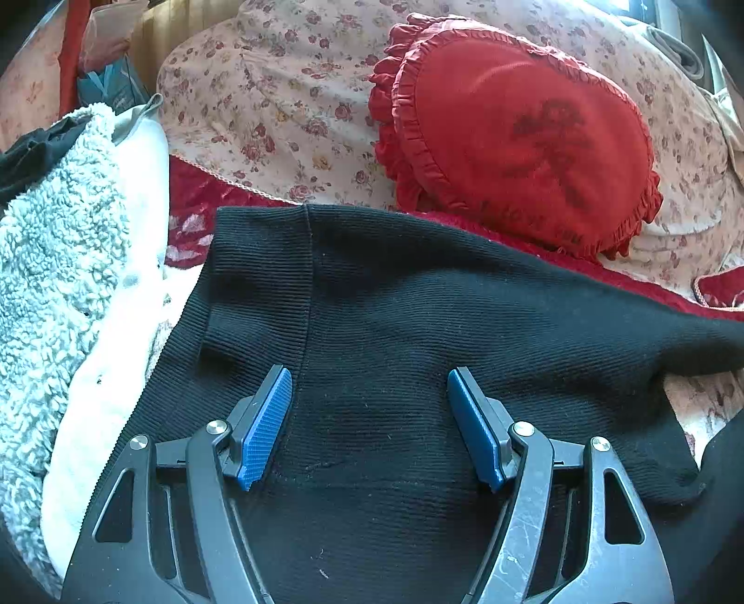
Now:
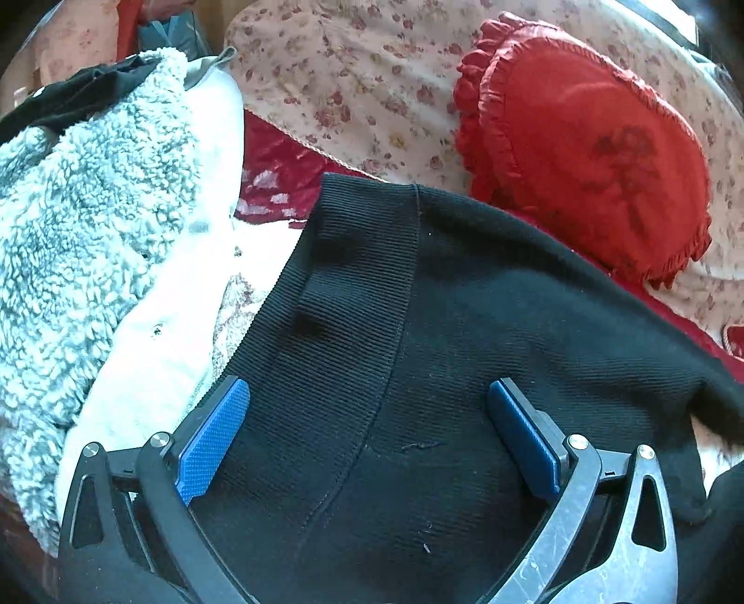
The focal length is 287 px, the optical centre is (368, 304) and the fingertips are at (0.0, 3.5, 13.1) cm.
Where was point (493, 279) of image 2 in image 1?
[397, 285]
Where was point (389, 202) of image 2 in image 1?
[280, 228]
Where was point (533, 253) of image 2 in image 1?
[439, 252]
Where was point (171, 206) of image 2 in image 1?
[104, 264]
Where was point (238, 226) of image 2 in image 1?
[169, 273]
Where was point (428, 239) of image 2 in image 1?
[323, 259]
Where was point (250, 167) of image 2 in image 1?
[178, 213]
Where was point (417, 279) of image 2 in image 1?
[315, 301]
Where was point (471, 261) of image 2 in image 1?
[370, 272]
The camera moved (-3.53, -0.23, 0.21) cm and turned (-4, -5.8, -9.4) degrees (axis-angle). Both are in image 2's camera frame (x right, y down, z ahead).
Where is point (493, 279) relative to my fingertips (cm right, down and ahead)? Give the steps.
Same point in image 1: (397, 285)
Lens distortion: too large to triangulate
Estimated depth ≈ 14.0 cm
Right of the camera ≈ 6.6 cm
Down from the camera ≈ -1.3 cm
From the fingertips = (right, down, depth) - fingertips = (6.6, -1.3, 14.0) - (0.0, 3.5, 13.1) = (6.6, -4.8, 0.9) cm
Between the fingers? no
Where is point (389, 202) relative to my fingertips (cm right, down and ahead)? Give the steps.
Same point in image 1: (280, 228)
Lens distortion: too large to triangulate
Estimated depth ≈ 13.9 cm
Right of the camera ≈ 1.1 cm
Down from the camera ≈ -5.2 cm
From the fingertips = (right, down, depth) - fingertips = (1.1, -5.2, 13.9) - (0.0, 3.5, 13.1) = (1.1, -8.7, 0.8) cm
Between the fingers? no
